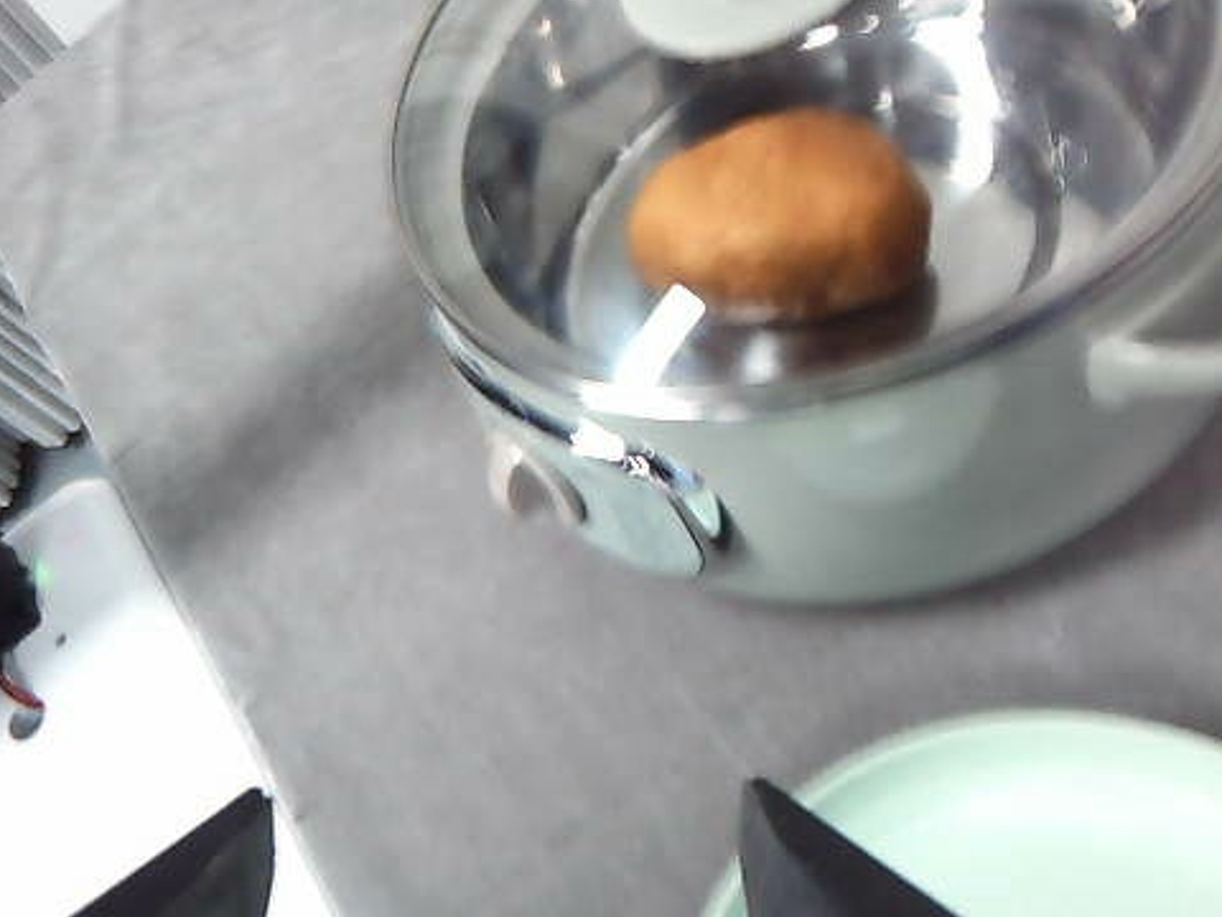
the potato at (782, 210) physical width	6 cm
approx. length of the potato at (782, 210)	9 cm
